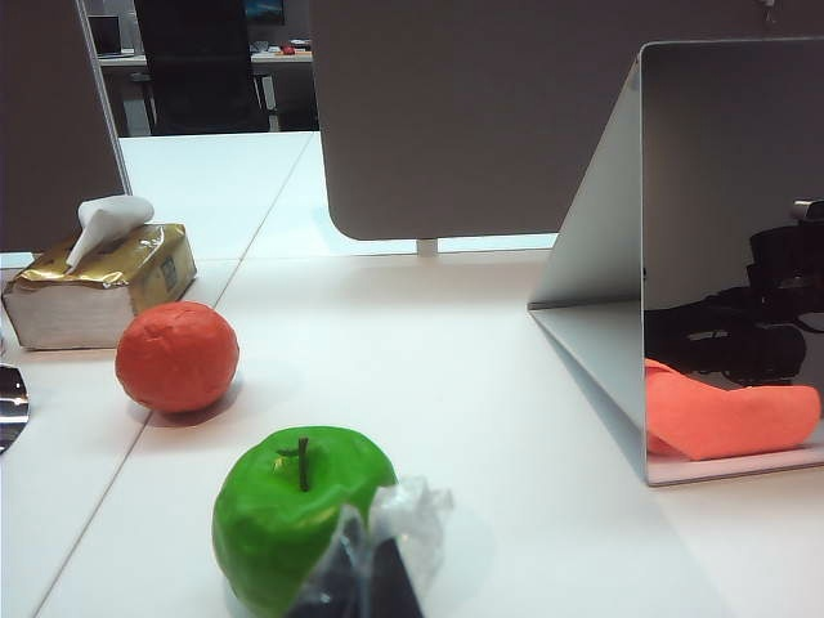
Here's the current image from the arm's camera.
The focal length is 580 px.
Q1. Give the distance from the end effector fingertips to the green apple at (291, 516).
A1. Around 14.0 centimeters.

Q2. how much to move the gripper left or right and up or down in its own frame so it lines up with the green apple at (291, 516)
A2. Left: 4.1 centimeters; down: 9.7 centimeters.

